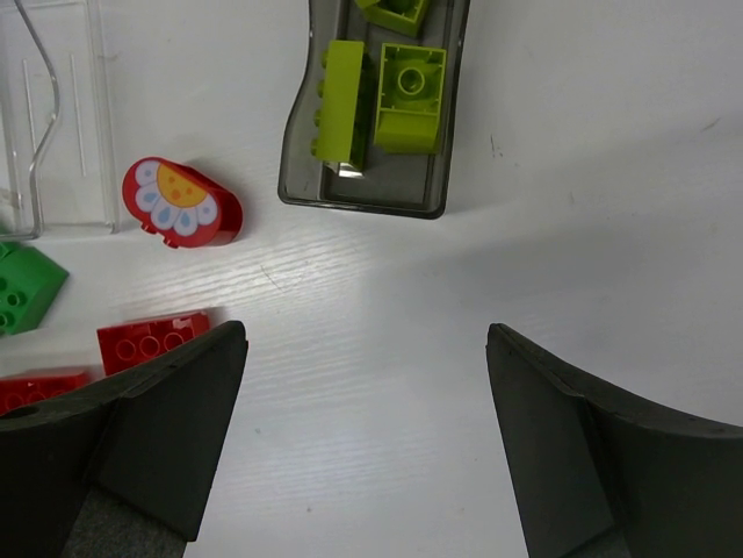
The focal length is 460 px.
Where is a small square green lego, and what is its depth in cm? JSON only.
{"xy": [413, 70], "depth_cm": 22.5}
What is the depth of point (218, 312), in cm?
29.3
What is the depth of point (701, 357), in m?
0.268
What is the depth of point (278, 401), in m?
0.294
